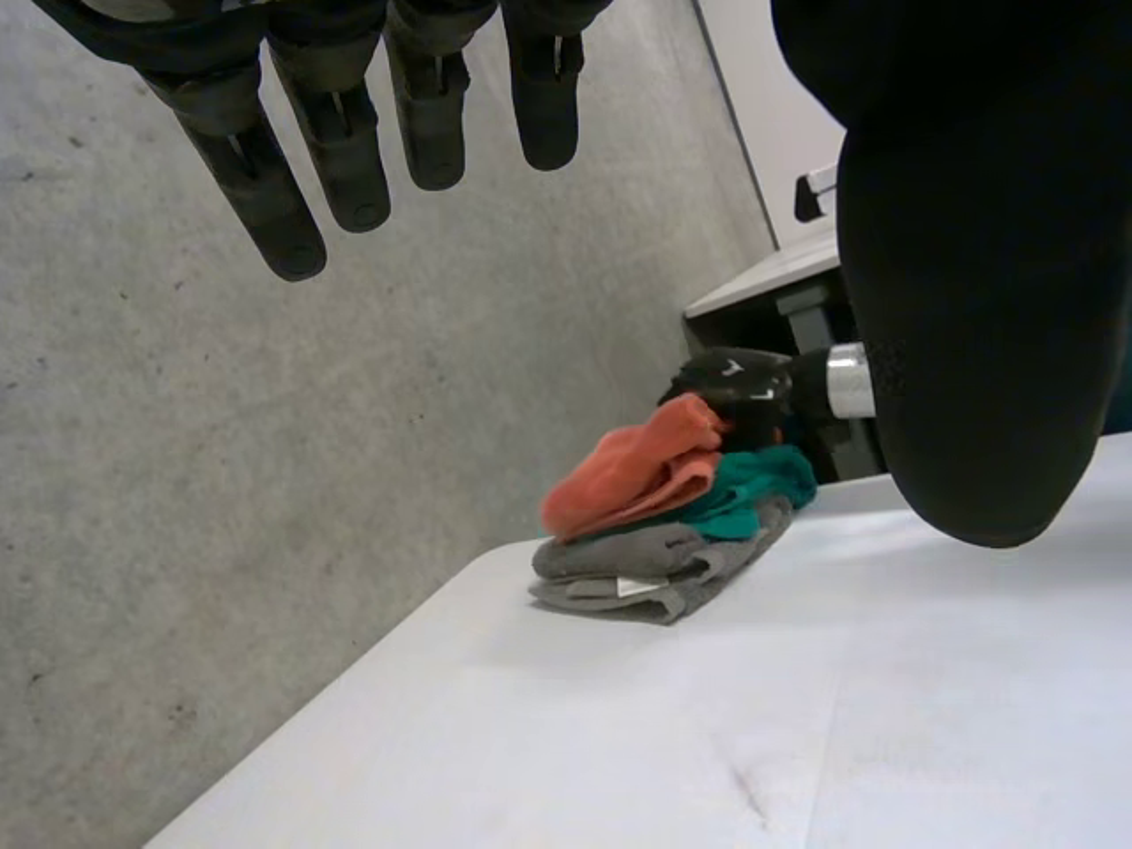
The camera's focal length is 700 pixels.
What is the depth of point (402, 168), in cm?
102.2
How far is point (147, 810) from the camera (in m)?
0.584
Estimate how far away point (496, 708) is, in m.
0.556
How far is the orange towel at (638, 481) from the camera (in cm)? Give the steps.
True size ≈ 9.0 cm
Opposite edges: (612, 431), (656, 514)
Size in pixels = √((656 - 612)² + (514 - 431)²) = 94 px
Distance from the camera = focal length × true size / size in pixels = 700 × 9.0 / 94 = 67.0 cm
